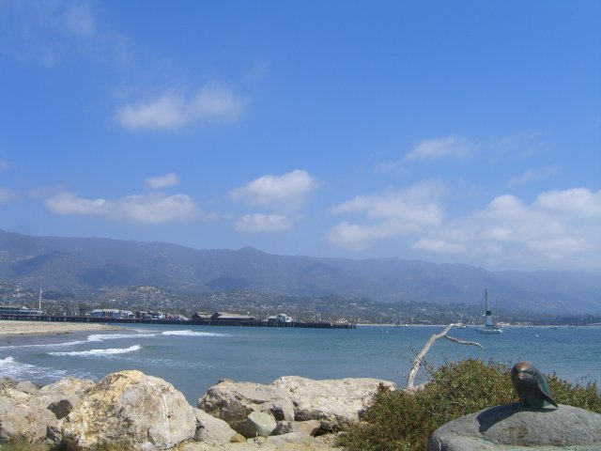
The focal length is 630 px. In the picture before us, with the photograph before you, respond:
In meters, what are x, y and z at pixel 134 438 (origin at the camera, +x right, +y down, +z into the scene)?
(-2.41, 3.10, 9.21)

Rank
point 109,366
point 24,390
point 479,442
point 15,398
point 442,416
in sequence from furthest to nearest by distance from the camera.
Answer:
point 109,366
point 24,390
point 15,398
point 442,416
point 479,442

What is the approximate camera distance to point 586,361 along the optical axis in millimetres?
50000

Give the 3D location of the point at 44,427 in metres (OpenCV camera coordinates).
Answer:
(-4.27, 3.36, 10.55)

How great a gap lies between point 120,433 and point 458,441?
526 centimetres

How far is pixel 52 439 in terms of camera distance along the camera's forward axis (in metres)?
9.60

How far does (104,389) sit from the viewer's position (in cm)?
970

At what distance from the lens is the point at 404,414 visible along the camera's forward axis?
9.07 metres

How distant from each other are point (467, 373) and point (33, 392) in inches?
471

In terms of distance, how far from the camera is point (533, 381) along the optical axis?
6.26m

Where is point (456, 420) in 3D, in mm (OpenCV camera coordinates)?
(1614, 2011, 6531)

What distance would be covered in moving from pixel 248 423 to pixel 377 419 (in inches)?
114

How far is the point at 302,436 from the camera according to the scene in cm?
1053

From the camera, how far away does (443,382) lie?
9.73 m

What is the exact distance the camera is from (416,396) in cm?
950

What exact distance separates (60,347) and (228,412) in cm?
5120

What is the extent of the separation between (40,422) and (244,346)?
57512 millimetres

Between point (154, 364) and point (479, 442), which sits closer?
point (479, 442)

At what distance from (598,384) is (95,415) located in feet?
79.9

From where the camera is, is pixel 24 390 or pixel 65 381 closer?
pixel 65 381

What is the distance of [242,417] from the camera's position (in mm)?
12008

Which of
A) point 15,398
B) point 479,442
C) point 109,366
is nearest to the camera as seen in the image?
point 479,442
